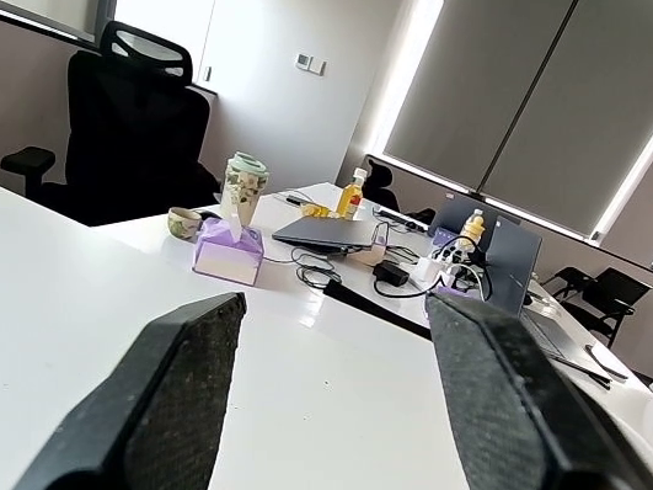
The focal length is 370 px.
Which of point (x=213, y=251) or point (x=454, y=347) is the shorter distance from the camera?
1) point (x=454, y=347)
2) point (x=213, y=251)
1
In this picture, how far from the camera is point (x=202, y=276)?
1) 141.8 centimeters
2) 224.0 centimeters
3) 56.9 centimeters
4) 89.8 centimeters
3
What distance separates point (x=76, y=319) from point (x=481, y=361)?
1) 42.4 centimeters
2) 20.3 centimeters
1
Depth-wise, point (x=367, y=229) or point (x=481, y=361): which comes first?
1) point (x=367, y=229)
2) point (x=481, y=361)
2
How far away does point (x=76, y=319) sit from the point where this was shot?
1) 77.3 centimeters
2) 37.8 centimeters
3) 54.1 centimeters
2
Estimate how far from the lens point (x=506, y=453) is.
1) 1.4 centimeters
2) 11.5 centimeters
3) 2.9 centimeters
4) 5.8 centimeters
4
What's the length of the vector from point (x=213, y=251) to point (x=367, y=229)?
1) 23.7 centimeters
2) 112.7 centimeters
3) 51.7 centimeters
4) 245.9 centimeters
3
